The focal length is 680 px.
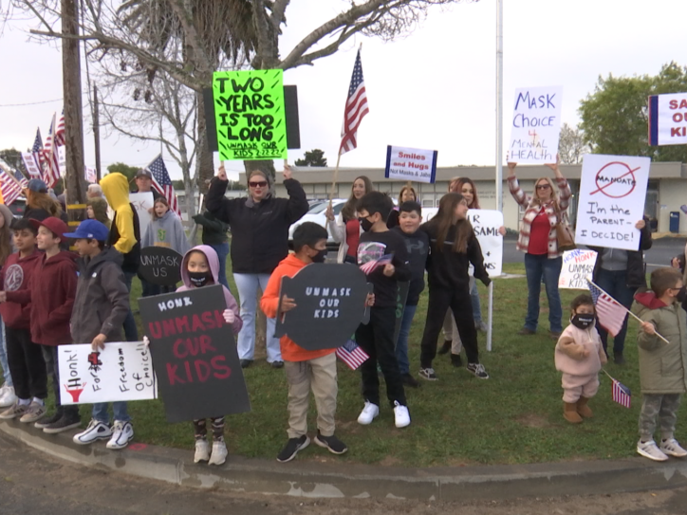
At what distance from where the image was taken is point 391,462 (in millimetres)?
4775

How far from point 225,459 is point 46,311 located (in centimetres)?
184

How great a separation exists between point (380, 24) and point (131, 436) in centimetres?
666

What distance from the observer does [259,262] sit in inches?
260

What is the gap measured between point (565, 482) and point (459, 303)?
2173 mm

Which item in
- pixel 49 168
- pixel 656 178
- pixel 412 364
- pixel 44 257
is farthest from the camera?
pixel 656 178

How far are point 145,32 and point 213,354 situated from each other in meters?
10.4

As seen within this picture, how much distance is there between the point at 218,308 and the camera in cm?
468

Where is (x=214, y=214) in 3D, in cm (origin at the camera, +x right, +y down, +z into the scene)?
(-124, -41, 663)

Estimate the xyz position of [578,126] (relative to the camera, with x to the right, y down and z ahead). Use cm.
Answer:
(1638, -913, 4723)

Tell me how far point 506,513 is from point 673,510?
1073 millimetres

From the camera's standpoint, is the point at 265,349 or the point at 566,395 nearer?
the point at 566,395

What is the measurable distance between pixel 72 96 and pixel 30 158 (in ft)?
27.6

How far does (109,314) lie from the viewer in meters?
5.02

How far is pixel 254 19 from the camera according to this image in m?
8.04

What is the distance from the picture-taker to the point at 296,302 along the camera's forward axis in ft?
15.0

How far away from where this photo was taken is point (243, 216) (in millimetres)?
6608

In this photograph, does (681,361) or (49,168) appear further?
(49,168)

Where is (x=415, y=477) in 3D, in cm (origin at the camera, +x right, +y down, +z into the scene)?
(48, 146, 452)

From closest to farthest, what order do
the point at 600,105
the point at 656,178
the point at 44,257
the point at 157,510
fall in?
the point at 157,510 < the point at 44,257 < the point at 656,178 < the point at 600,105

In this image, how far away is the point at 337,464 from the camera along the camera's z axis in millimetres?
4744

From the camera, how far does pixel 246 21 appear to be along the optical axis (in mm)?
17086

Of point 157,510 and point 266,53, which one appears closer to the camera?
point 157,510
